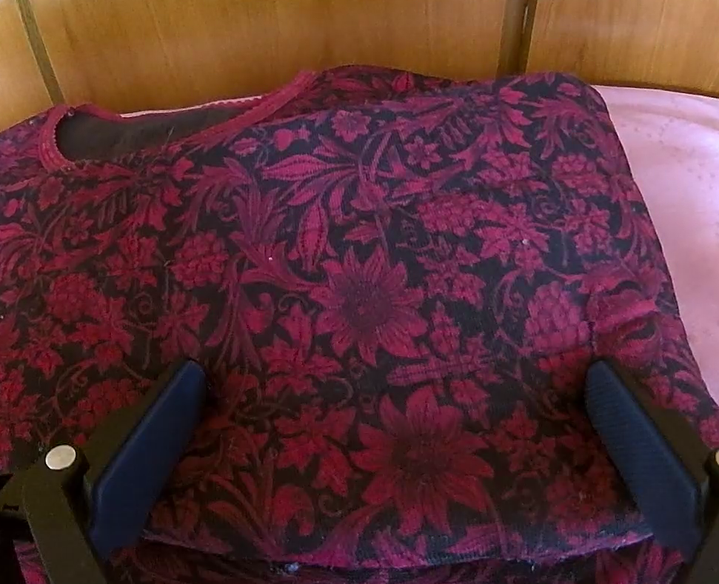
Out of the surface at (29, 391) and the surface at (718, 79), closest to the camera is the surface at (29, 391).
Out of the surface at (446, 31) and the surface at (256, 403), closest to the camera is the surface at (256, 403).
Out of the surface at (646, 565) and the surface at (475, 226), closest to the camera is the surface at (646, 565).
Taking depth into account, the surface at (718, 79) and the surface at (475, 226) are 35.1cm apart.
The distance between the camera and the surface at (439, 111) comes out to 15.1cm.
